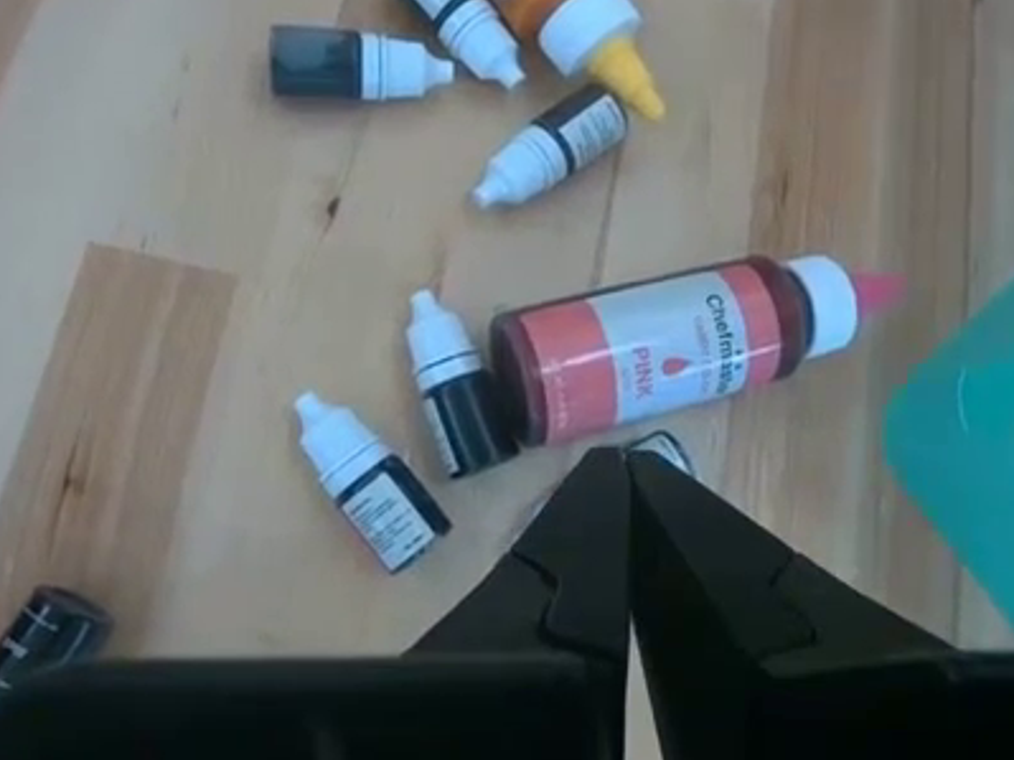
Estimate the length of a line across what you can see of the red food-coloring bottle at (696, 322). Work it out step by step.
Actual size: about 3.2 cm
Edges: (684, 273), (715, 396)
Size in the image = sqrt((715 - 684)^2 + (396 - 273)^2) = 127 px
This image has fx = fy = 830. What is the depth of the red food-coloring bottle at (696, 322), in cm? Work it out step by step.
Distance = focal length * actual size / size in the image = 830 * 3.2 / 127 = 20.9 cm
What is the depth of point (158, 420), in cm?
20.3
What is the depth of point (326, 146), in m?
0.229
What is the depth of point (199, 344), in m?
0.210
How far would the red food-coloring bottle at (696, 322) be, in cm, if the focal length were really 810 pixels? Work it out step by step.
Distance = focal length * actual size / size in the image = 810 * 3.2 / 127 = 20.4 cm
